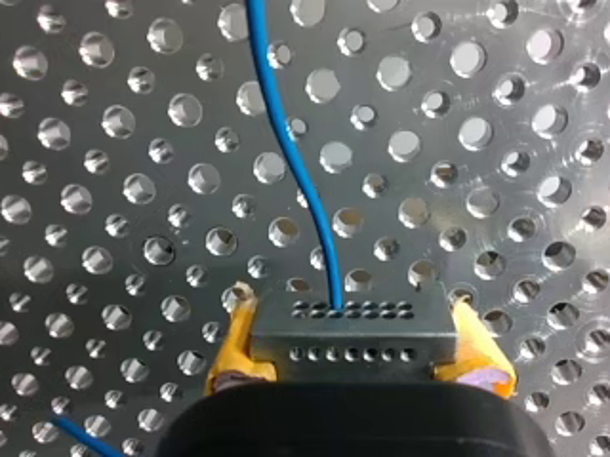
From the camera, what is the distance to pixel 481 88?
15.6 cm

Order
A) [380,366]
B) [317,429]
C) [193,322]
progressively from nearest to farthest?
[317,429] → [380,366] → [193,322]

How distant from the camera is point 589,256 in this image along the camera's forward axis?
166mm

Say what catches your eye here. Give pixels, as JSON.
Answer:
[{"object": "thin blue cable", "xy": [300, 172]}]

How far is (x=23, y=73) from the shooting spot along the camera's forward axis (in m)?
0.171

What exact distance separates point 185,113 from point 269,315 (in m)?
0.074

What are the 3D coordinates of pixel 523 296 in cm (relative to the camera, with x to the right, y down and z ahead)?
(6.8, 2.1, 17.4)

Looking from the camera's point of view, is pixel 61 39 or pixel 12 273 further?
pixel 12 273

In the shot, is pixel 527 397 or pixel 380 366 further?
pixel 527 397

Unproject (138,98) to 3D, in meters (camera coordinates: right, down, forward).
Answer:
(-0.047, -0.037, 0.168)

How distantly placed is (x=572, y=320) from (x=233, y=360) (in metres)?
0.113

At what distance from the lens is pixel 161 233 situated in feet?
0.593

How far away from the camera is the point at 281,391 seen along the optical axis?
8.3cm

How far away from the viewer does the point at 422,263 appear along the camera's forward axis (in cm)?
17.4

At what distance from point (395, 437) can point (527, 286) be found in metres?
0.116

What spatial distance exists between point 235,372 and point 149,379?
95 mm

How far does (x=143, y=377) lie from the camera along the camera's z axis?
0.651ft

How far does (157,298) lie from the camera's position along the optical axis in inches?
7.39
